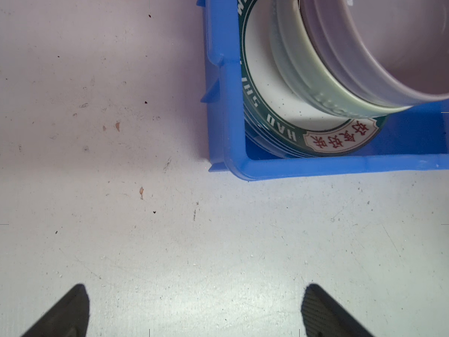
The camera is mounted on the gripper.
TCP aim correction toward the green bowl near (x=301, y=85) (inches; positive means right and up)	[3.5, 1.8]
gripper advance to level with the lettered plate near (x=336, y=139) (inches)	6.5
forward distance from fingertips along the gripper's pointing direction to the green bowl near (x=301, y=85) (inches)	5.7
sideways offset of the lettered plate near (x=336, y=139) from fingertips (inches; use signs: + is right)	5.5
